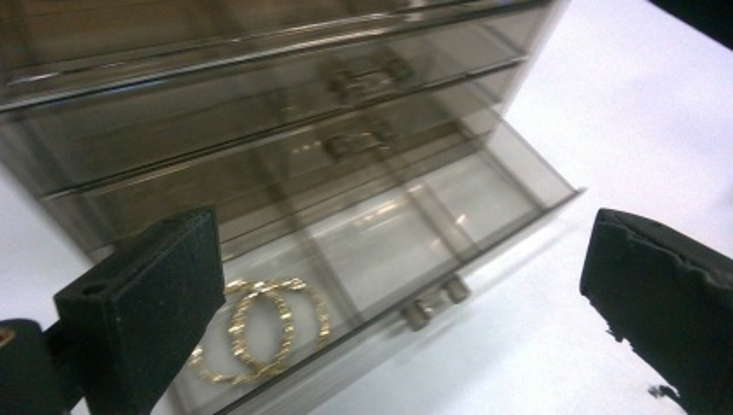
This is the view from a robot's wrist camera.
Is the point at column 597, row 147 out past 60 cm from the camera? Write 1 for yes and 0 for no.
0
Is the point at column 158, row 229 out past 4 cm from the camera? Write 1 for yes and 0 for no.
1
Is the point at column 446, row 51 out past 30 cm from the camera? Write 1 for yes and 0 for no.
0
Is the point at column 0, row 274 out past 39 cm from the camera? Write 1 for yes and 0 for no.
0
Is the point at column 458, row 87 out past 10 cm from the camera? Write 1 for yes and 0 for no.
1
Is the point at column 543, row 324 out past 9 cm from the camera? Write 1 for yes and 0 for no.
1
